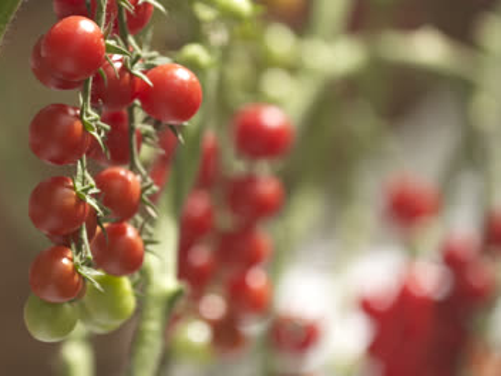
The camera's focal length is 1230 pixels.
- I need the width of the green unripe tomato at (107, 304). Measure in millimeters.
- roughly 27mm
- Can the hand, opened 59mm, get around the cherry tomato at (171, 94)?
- Yep.
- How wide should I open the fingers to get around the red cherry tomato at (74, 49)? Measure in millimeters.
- Roughly 25mm.
